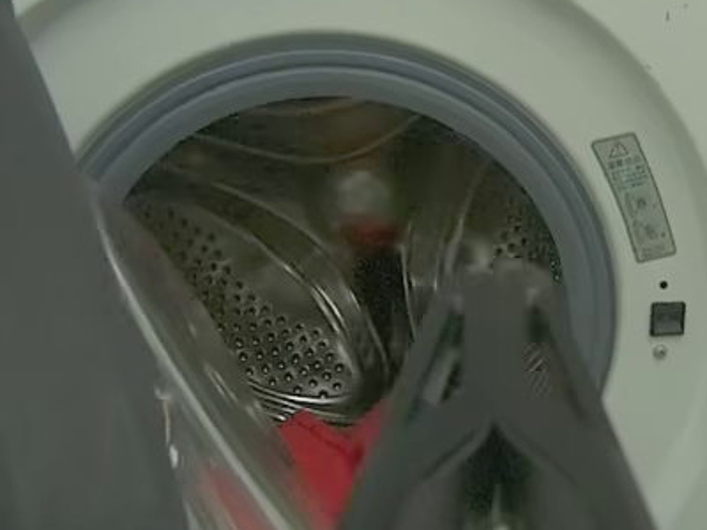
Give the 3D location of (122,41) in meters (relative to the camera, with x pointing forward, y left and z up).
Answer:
(0.451, 0.115, 0.113)

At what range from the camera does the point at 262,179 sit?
32.69 inches

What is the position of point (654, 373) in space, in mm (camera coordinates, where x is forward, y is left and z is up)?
(513, -181, -67)

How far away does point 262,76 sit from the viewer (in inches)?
17.92

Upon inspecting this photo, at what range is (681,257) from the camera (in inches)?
19.14

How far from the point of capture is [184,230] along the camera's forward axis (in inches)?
32.41

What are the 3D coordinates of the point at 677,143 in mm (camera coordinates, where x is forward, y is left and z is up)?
(457, -180, 66)

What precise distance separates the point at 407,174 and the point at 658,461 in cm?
38.6

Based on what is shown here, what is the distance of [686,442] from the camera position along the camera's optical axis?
521 mm

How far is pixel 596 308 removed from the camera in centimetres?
49.6

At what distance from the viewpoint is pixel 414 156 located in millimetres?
812

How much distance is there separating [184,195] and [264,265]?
4.05 inches

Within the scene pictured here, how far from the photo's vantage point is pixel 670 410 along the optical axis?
520 mm

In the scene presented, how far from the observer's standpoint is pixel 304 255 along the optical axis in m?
0.861
